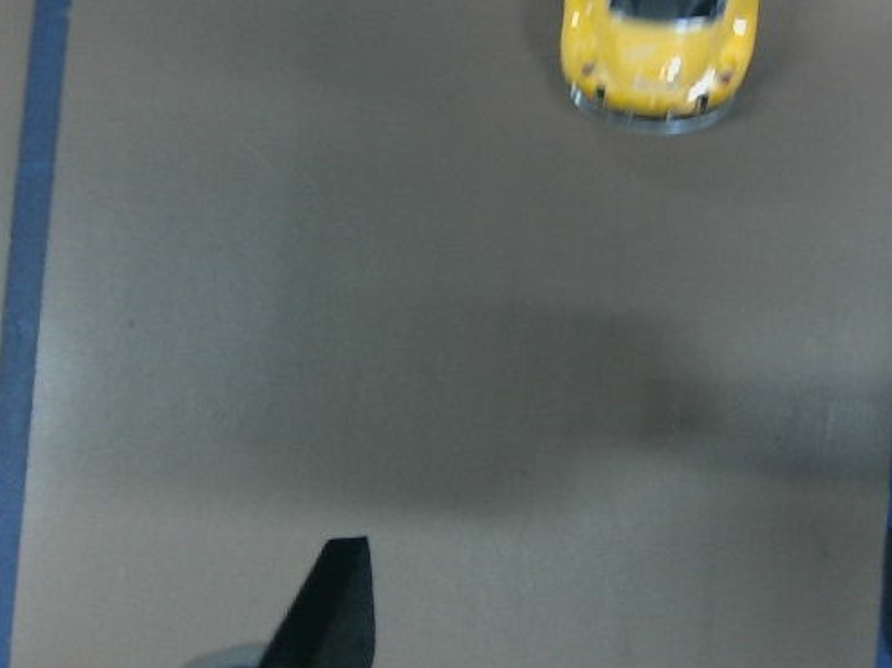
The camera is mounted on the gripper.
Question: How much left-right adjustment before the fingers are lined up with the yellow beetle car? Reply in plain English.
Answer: That's 10 mm right.

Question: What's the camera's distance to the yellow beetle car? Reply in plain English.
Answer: Around 176 mm.

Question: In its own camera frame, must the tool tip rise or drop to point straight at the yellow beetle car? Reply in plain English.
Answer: Up.

